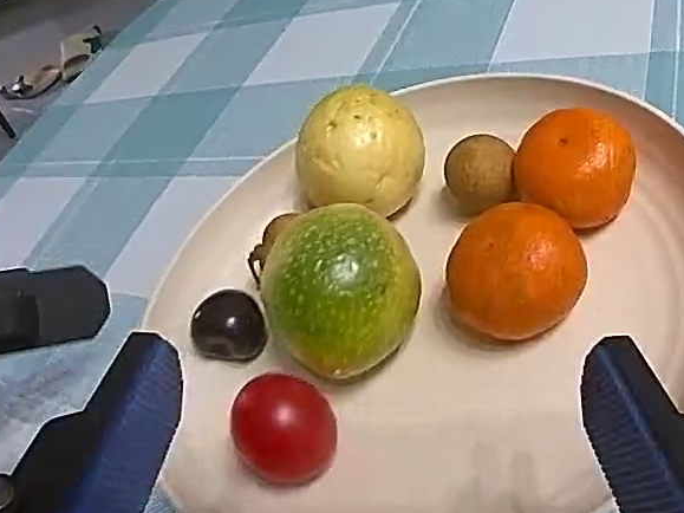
Question: After the wrist spins the camera half a turn around its viewing axis, where would the large green fruit at (337,278) be relative to the round orange fruit at (514,267): left or right?
Answer: right

Question: When the wrist drifts right in the image from above the large green fruit at (337,278), is it going toward or away from the round orange fruit at (514,267)?
Answer: toward

